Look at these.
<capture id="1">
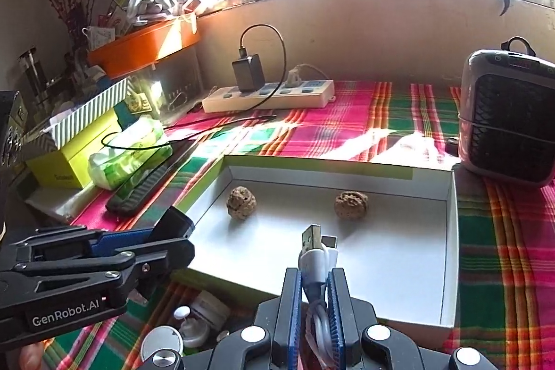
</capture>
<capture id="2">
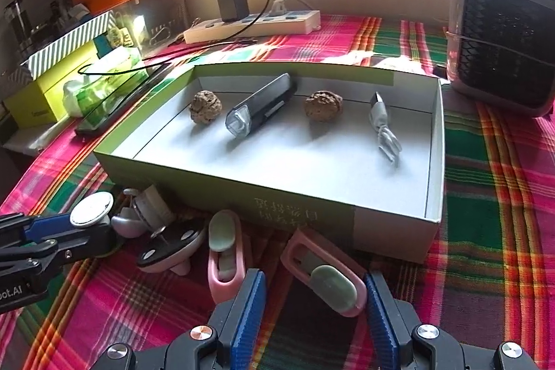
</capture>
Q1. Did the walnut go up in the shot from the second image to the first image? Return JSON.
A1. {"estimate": "no"}

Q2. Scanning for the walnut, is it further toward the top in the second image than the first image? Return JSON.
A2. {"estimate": "yes"}

